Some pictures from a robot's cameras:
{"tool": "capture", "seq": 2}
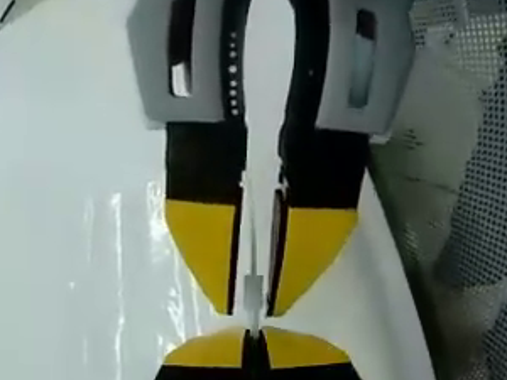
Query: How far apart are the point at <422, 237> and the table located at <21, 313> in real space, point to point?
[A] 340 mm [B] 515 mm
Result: A
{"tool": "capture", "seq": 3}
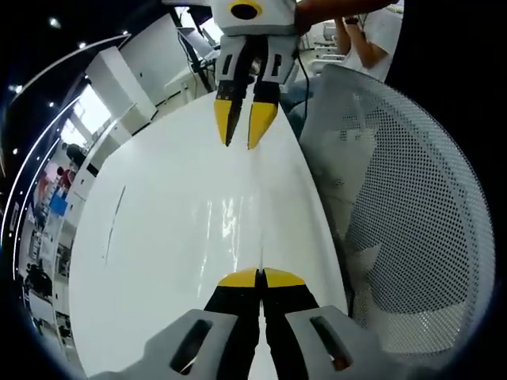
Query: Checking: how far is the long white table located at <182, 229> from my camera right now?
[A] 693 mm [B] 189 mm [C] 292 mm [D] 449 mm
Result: C
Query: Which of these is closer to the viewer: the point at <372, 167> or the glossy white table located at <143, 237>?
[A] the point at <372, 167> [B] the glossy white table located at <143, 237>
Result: A
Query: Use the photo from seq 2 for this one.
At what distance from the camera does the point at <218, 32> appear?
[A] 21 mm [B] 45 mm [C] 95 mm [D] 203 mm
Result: C
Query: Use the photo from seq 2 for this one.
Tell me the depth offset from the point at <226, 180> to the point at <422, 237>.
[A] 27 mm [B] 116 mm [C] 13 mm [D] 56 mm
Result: B
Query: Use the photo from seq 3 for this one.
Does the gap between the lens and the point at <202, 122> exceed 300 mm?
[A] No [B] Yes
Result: B
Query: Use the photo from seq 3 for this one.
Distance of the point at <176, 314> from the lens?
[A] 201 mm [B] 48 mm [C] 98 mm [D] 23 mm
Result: A
